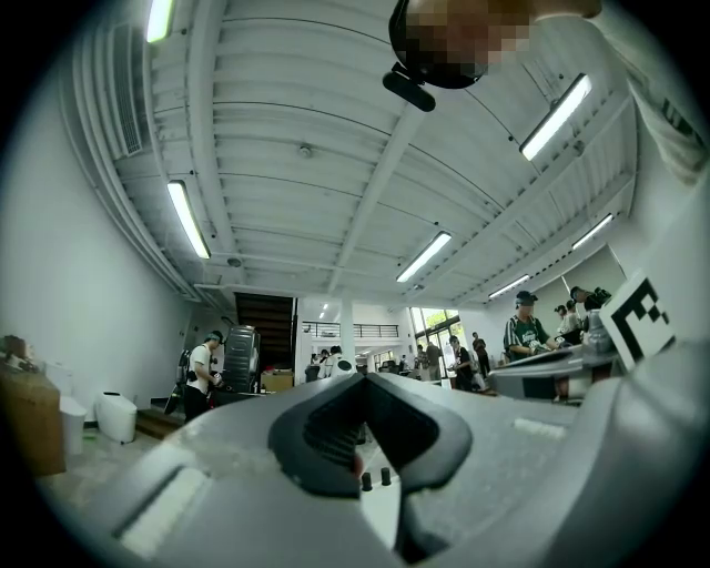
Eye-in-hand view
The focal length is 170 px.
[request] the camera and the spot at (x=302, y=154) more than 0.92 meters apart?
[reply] yes
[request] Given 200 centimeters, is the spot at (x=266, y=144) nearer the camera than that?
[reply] yes
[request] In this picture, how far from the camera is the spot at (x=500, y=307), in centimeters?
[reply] 441.2 centimeters
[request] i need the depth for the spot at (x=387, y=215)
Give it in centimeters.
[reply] 199.1 centimeters
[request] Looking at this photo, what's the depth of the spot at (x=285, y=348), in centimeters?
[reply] 370.0 centimeters
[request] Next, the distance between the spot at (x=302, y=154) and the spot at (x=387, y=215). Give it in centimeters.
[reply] 118.5 centimeters
